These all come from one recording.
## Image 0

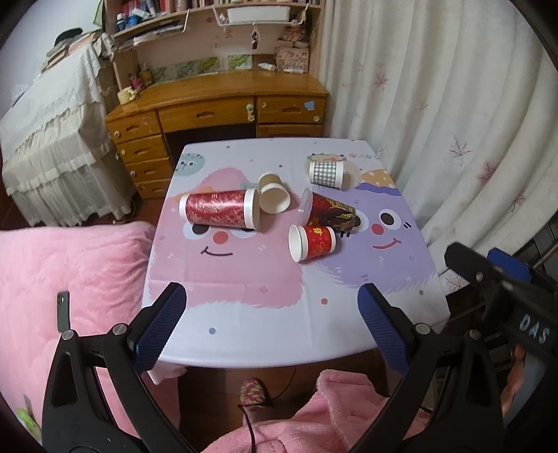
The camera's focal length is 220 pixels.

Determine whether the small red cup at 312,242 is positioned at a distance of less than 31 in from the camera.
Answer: Yes.
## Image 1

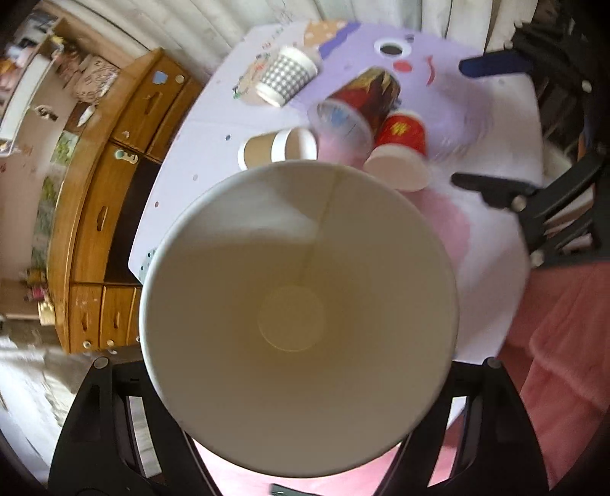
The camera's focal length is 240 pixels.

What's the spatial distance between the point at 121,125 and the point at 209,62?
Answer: About 15.0 in.
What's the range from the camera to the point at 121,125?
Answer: About 22.8 in.
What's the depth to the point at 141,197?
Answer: About 31.3 in.
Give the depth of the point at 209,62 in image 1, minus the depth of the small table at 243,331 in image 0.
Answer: 9.1 in.
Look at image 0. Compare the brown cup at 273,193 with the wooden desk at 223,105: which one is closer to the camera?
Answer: The brown cup.
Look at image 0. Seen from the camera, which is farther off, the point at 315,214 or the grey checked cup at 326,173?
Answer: The grey checked cup at 326,173.
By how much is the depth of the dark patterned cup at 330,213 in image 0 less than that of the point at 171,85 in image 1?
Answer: 7.9 in.
